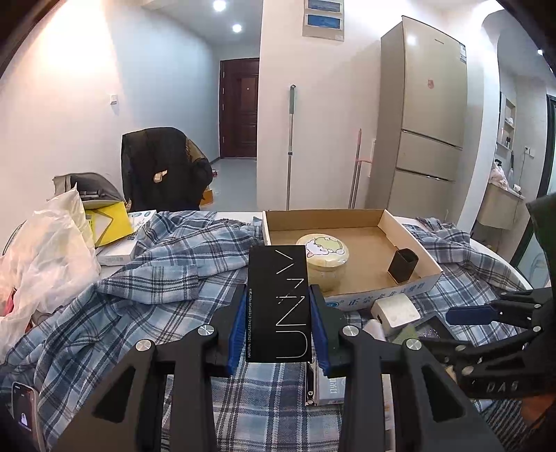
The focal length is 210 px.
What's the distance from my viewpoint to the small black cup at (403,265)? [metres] 0.259
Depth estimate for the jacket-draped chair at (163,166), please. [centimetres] 119.1
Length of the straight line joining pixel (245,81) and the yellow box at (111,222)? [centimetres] 422.1
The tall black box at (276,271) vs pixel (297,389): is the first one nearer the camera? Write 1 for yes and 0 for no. 1
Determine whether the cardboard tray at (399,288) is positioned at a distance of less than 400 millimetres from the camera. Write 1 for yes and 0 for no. 1
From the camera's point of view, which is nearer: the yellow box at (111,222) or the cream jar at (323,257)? cream jar
